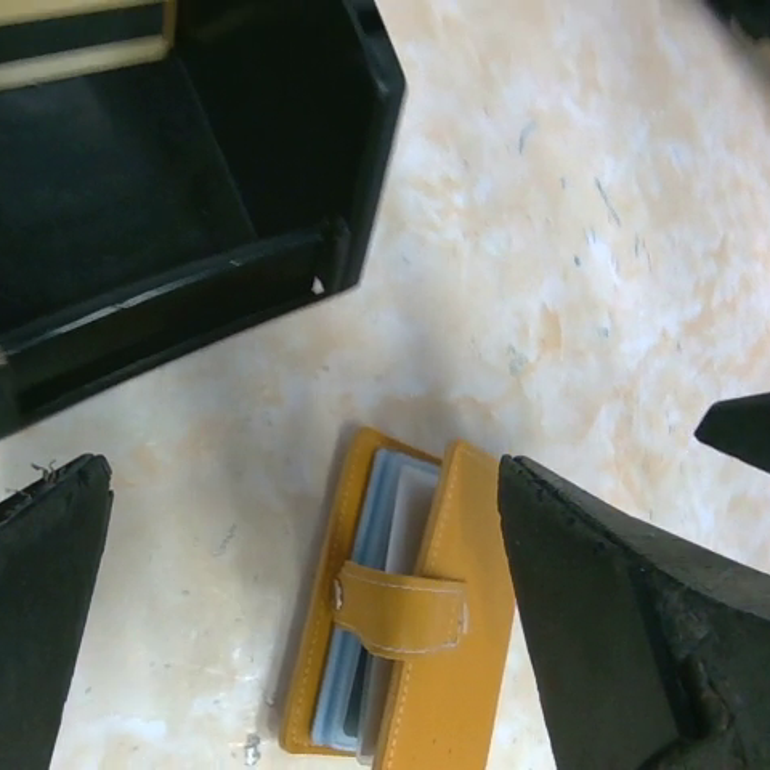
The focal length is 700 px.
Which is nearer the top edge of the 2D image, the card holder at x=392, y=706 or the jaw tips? the jaw tips
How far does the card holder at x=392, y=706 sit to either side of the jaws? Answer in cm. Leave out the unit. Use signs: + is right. 2.5
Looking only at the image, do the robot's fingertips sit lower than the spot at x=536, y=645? no
